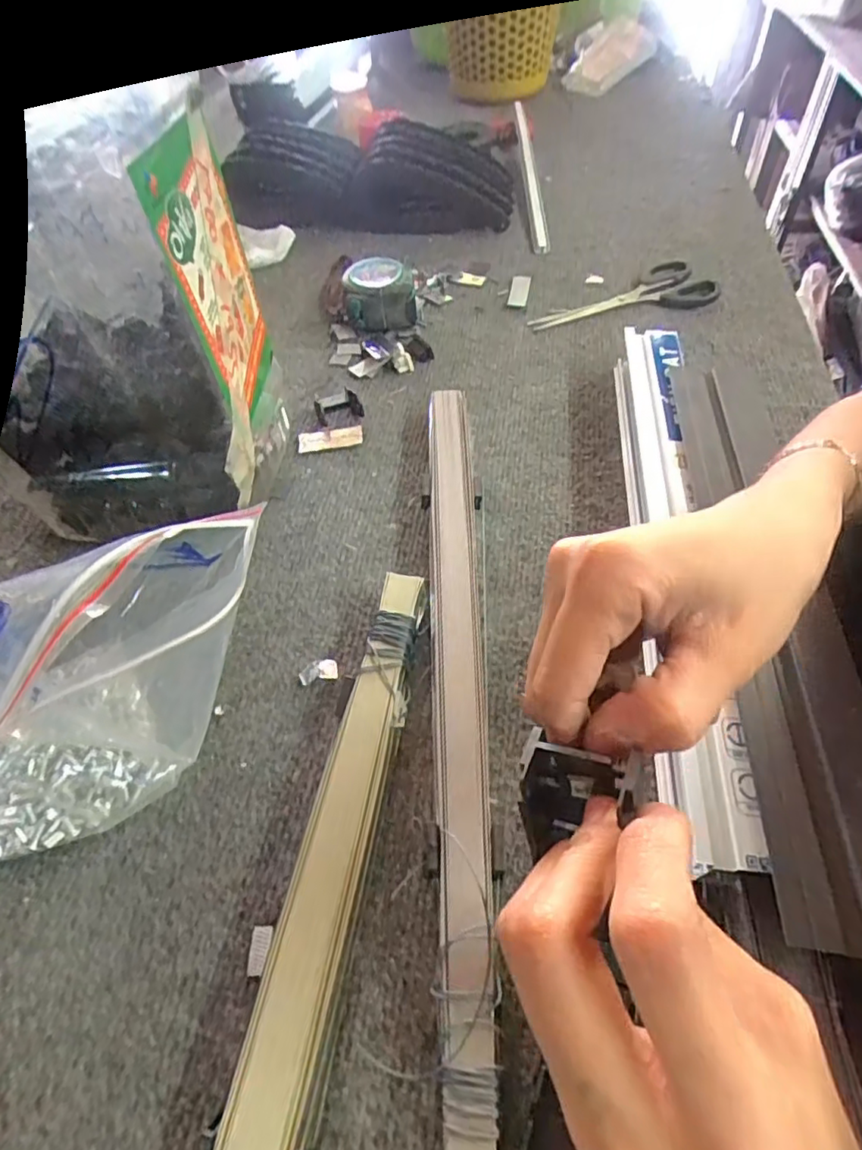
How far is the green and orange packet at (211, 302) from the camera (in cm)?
33.4
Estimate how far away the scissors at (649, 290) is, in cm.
52.8
